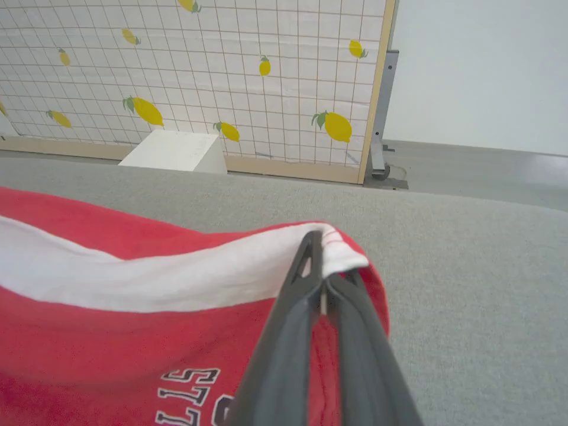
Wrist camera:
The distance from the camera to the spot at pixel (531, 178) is 94 centimeters.
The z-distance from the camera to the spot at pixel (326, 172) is 95 centimeters.
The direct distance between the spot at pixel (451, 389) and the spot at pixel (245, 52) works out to 80 centimeters.
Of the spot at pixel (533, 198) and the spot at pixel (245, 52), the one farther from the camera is the spot at pixel (533, 198).
